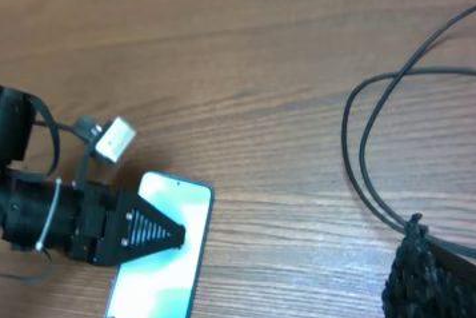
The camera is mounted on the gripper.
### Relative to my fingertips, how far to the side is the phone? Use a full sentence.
Seen from the wrist camera, the phone is offset from the fingertips by 4cm left.

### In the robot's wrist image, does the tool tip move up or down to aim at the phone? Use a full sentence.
Seen from the hand camera, aiming at the phone calls for a shift down.

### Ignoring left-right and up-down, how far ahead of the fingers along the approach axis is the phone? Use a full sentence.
The fingertips would draw level with the phone after a forward move of 21cm.

